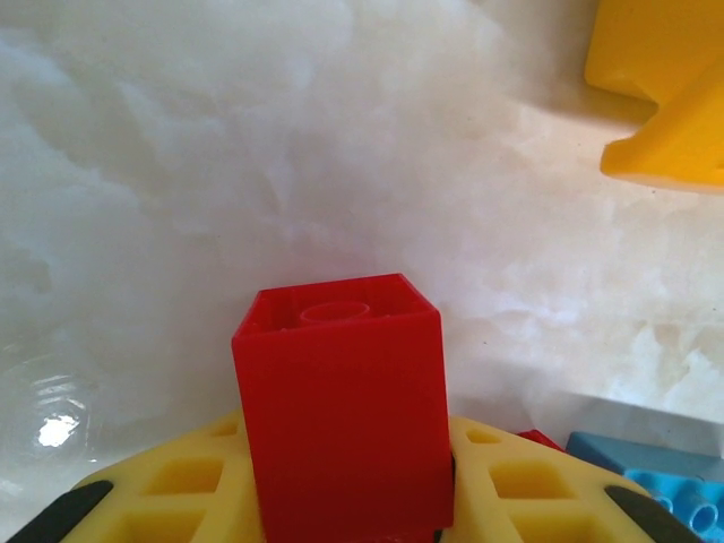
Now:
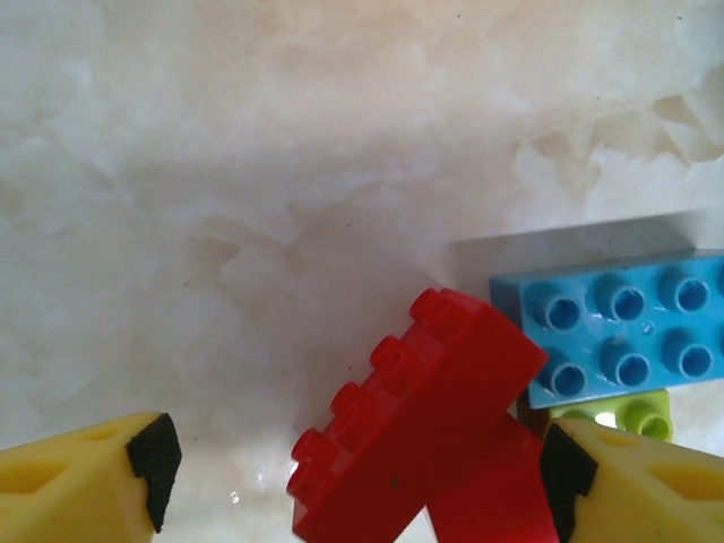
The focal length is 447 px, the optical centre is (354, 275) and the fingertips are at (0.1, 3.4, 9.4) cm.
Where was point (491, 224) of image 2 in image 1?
[594, 385]
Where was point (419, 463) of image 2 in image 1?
out of view
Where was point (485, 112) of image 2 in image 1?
[634, 285]
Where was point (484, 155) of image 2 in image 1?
[616, 323]
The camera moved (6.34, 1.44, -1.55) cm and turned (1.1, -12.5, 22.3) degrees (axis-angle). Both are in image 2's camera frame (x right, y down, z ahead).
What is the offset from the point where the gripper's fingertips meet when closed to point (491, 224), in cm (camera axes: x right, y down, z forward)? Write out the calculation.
Same point in image 1: (594, 385)
Lens distortion: small
Without the rotation = (594, 385) rotated by (-1.1, 12.5, -22.3) degrees = (770, 276)
Parallax in x = 770 - 491 = 279 px
Pixels from centre = 770 - 354 = 416 px
Depth = (focal length × move right - pixels from centre × move ahead) / parallax = (447 × 6.34 - 416 × (-1.55)) / 279 = (2833.98 - (-644.8)) / 279 = 3478.78 / 279 = 12.5 cm
Right of the camera = (x - centre x) × depth / focal length = (491 - 354) × 12.5 / 447 = 3.8 cm
Down from the camera = (y - centre y) × depth / focal length = (224 - 275) × 12.5 / 447 = -1.4 cm
Offset = (right, down, depth) - fingertips = (3.8, -1.4, 12.5) - (0.1, 3.4, 9.4) = (3.7, -4.8, 3.1) cm
Between the fingers? no
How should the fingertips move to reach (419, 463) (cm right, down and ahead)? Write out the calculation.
Same point in image 1: out of view, so can't triangulate
Depth by eye ≈ 9.3 cm
Right of the camera = (x - centre x) × depth / focal length = (419 - 354) × 9.3 / 447 = 1.4 cm
Down from the camera = (y - centre y) × depth / focal length = (463 - 275) × 9.3 / 447 = 3.9 cm
Offset = (right, down, depth) - fingertips = (1.4, 3.9, 9.3) - (0.1, 3.4, 9.4) = (1.3, 0.5, -0.1) cm
Between the fingers? yes
